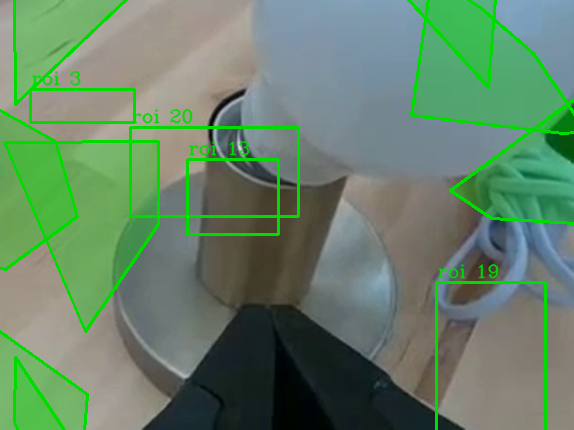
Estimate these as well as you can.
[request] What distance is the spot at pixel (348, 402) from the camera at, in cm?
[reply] Approximately 7.0 cm.
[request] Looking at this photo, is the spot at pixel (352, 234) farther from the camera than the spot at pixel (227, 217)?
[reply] yep
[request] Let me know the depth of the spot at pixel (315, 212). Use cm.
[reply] Depth: 15.7 cm.
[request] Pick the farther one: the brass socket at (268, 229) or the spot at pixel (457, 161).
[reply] The brass socket at (268, 229) sits farther back.
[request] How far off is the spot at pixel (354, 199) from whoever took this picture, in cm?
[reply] Roughly 26.0 cm from the viewpoint.
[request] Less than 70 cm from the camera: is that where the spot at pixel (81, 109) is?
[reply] yep
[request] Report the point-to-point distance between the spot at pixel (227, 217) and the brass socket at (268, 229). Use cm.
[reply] That's roughly 1.2 cm.
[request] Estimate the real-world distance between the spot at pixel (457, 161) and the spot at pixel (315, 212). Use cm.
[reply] approx 4.3 cm
